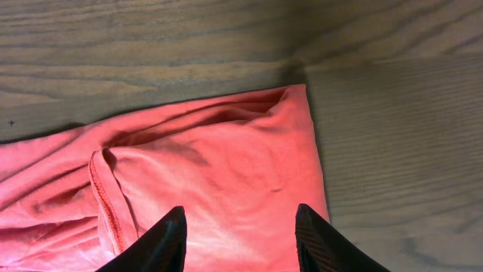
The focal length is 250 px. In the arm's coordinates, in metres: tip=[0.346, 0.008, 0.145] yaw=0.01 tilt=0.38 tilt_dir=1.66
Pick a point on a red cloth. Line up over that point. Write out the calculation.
Red cloth: pixel (215, 155)
Spot straight below the gripper: (244, 163)
Gap right in the picture ~ -0.028 m
Gap up in the picture ~ 0.008 m
Picture right, in the arm's axes = (cos(yaw), sin(yaw)) = (cos(0.01), sin(0.01)) = (1.000, 0.010)
Picture up, in the arm's axes = (-sin(yaw), cos(yaw)) = (-0.010, 1.000)
Move = gap right * picture right + gap up * picture up = -0.028 * (1.000, 0.010) + 0.008 * (-0.010, 1.000) = (-0.028, 0.008) m
New position = tip + move = (0.346, 0.008) + (-0.028, 0.008) = (0.318, 0.016) m
Distance to move = sqrt((-0.028)**2 + 0.008**2) = 0.029 m
Lined up before the move (within 0.02 m)? 0.029 >= 0.02, so no
